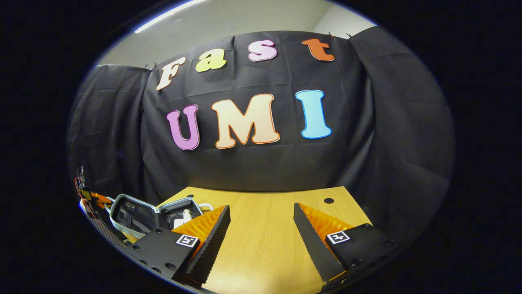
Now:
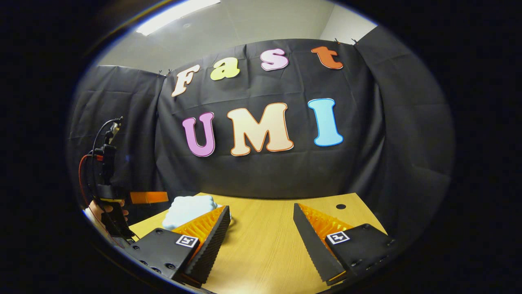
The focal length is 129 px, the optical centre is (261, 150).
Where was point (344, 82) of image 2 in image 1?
[335, 75]
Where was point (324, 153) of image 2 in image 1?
[312, 145]
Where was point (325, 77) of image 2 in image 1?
[315, 69]
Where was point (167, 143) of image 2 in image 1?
[153, 138]
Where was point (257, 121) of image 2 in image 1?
[243, 113]
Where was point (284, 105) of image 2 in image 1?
[271, 96]
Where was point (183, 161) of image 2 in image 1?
[169, 155]
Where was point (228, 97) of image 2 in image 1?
[213, 88]
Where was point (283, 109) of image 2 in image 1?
[270, 100]
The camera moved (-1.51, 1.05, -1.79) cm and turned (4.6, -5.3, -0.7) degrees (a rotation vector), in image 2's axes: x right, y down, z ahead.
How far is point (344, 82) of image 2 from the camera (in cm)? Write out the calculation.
Same point in image 1: (335, 75)
Lens distortion: too large to triangulate
Depth by eye ≈ 61.3 cm
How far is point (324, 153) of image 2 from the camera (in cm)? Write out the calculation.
Same point in image 1: (312, 145)
Lens distortion: too large to triangulate
Depth by eye ≈ 64.6 cm
